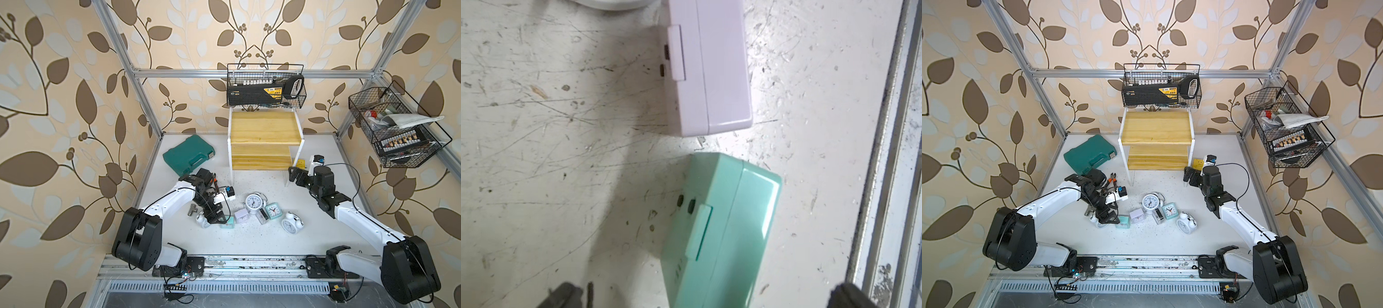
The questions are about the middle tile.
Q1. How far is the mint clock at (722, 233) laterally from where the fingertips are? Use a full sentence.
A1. With respect to the gripper tips, the lateral displacement of the mint clock at (722, 233) is 0.6 centimeters right.

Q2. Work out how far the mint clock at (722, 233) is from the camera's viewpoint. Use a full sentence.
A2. As far as I can tell, the mint clock at (722, 233) is 11.7 centimeters from the camera.

